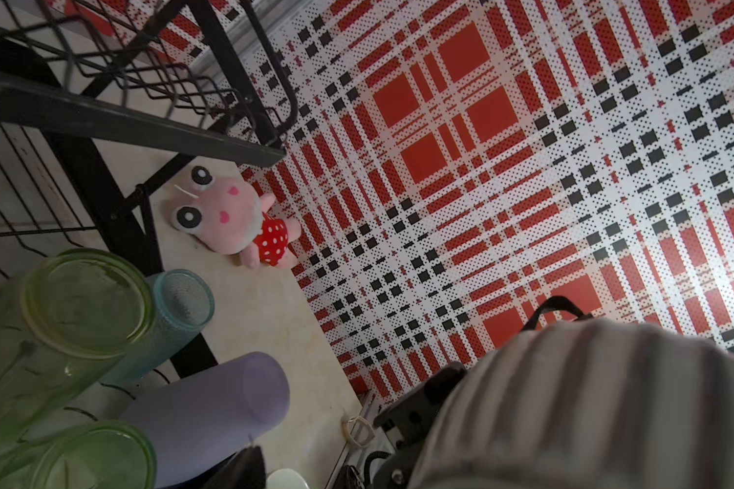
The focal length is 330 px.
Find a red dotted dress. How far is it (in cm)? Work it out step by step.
Position in the image: (270, 240)
Endpoints: (264, 262), (279, 219)
Span in pixels = √((279 - 264)² + (262 - 219)²) = 46 px
Real span ≈ 7.5 cm
Distance = focal length × real span / span in pixels = 330 × 7.5 / 46 = 53.8 cm
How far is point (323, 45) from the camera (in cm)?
63.8
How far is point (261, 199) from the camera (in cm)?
55.2
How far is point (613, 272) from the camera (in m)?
0.62
